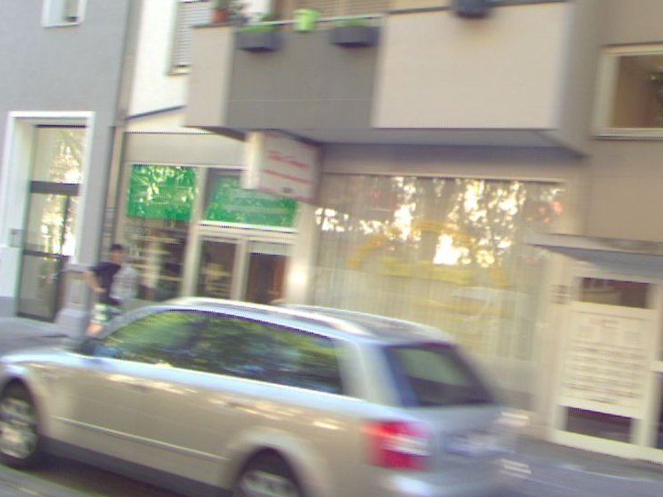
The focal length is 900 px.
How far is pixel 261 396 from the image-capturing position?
18.2 ft

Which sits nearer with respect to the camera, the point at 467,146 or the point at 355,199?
the point at 467,146

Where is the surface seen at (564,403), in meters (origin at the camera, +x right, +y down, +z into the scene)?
(2.90, 1.85, 10.85)

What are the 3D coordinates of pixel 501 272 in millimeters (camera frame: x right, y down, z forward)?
(2254, 302, 11710)

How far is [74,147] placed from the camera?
1945 centimetres

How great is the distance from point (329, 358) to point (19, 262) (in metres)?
14.1

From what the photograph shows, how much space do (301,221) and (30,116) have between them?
270 inches

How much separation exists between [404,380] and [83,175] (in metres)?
12.5

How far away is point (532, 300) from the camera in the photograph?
11512 mm

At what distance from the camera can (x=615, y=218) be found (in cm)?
1077

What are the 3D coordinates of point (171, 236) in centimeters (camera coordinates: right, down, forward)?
(-289, -20, 1723)

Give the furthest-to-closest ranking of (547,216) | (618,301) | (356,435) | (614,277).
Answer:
1. (618,301)
2. (547,216)
3. (614,277)
4. (356,435)

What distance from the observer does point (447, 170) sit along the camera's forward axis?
40.3ft

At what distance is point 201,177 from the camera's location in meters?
15.3

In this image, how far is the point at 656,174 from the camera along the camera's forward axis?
414 inches

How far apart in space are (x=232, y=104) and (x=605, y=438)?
6627 millimetres

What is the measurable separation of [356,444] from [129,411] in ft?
6.09

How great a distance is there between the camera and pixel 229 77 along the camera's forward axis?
13.0m

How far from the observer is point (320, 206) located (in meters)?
13.7

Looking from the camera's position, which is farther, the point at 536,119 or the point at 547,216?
the point at 547,216

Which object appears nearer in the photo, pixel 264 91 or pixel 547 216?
pixel 547 216

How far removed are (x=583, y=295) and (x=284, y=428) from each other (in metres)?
6.80

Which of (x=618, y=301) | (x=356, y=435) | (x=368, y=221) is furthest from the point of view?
(x=368, y=221)
